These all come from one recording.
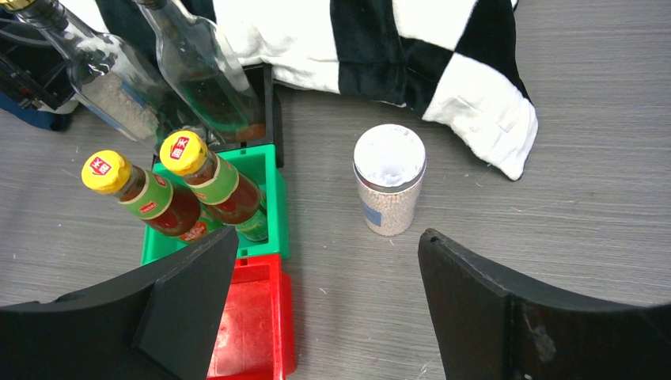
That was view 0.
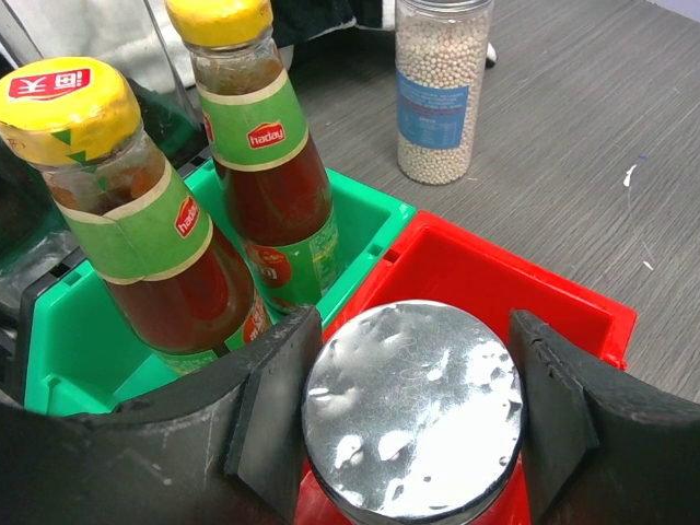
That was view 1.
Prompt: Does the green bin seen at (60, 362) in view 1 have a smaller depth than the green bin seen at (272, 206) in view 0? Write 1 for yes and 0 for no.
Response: 1

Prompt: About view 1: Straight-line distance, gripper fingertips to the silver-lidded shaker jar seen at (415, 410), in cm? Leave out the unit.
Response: 4.7

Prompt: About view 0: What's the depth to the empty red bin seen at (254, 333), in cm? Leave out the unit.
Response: 37.7

